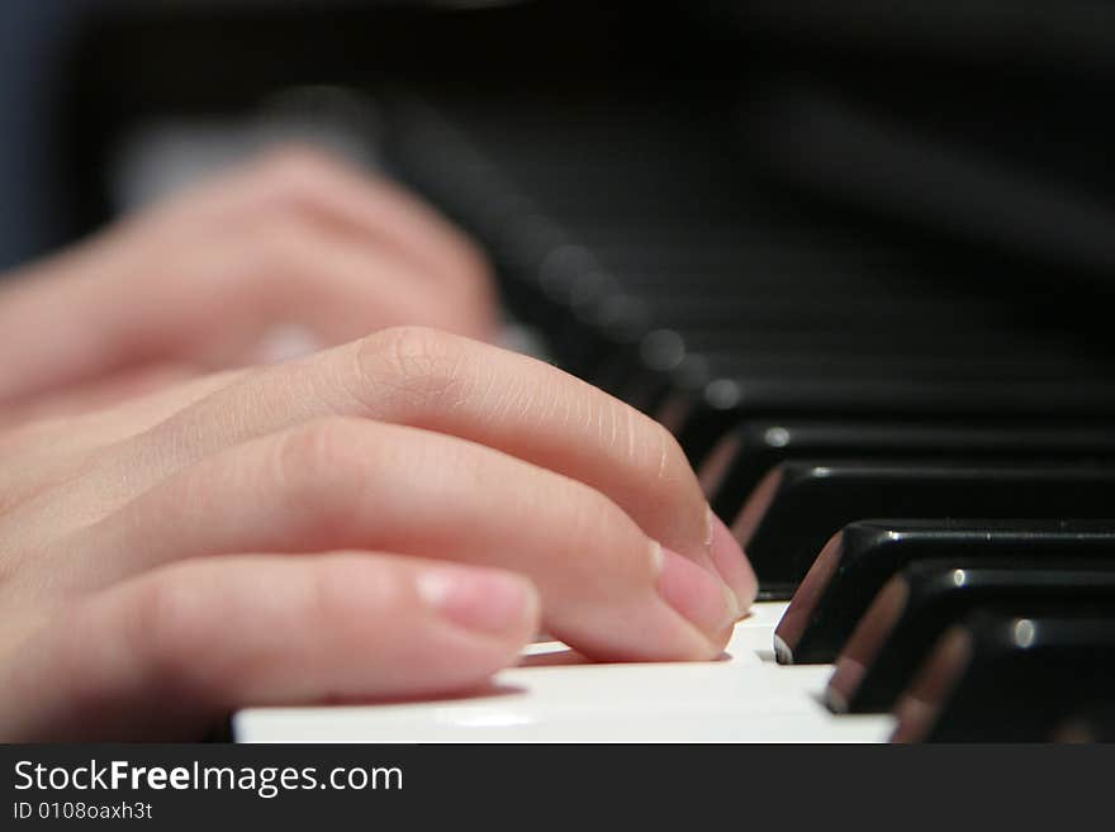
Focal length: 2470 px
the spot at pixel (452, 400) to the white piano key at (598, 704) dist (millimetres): 27
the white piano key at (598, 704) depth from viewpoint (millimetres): 185
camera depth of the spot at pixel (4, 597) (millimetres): 192
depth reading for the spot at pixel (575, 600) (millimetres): 189
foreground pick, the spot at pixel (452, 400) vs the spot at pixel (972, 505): spot at pixel (452, 400)
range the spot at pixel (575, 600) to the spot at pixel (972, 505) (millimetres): 58
